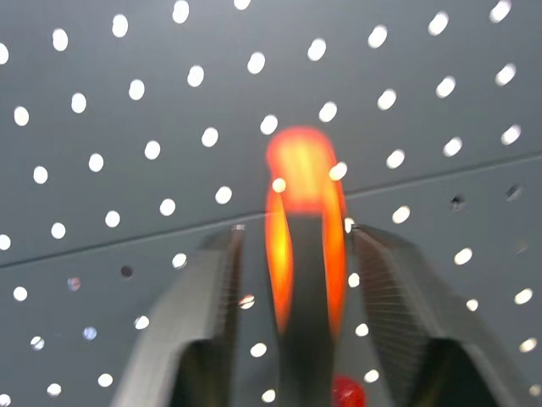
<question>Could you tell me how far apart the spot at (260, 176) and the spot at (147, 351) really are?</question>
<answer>around 82 millimeters</answer>
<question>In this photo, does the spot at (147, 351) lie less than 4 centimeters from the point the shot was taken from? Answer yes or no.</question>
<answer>no</answer>
